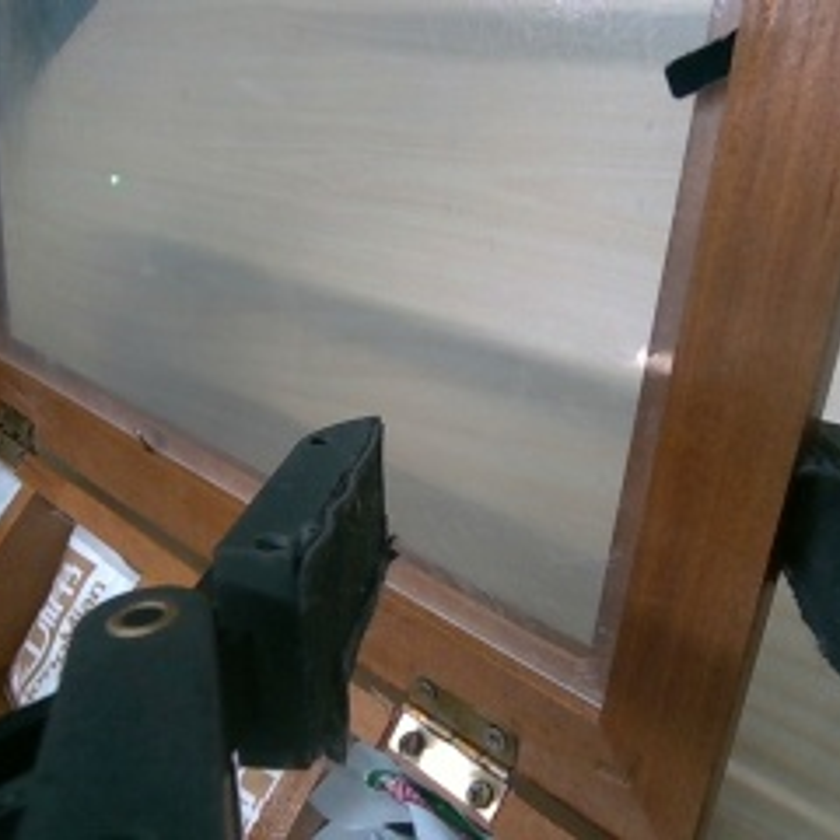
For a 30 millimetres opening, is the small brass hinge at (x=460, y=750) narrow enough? Yes.
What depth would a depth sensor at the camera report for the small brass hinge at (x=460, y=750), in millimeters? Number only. 130
